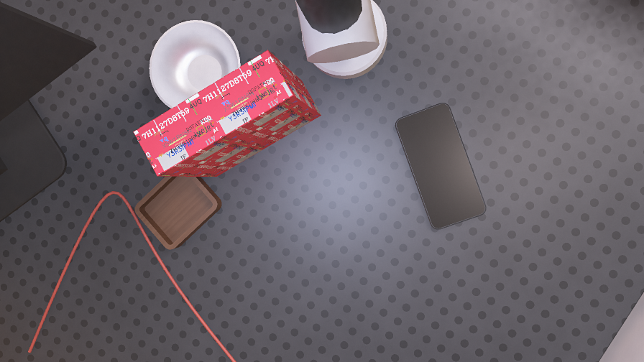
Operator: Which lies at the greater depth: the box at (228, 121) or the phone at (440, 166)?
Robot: The phone
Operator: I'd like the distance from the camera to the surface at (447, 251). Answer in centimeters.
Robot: 84.3 cm
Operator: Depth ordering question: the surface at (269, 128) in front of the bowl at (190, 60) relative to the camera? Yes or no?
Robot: Yes
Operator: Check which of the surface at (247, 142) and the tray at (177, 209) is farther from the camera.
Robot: The tray at (177, 209)
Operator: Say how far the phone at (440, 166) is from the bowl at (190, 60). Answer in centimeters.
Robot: 38.2 cm
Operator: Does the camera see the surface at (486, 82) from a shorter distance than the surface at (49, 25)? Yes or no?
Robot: No
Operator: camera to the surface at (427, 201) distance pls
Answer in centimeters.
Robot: 83.8 cm
